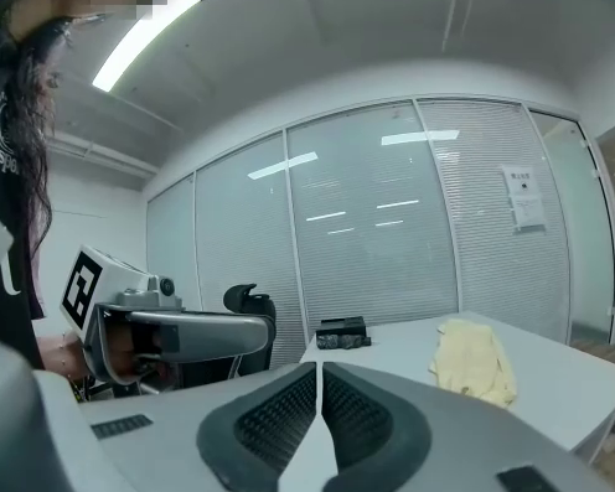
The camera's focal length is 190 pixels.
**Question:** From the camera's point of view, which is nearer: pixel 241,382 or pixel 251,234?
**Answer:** pixel 241,382

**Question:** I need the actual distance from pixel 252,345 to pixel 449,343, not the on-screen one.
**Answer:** 80.2 cm

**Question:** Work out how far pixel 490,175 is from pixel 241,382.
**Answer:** 170.6 cm

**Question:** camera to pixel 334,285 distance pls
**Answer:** 125.1 cm

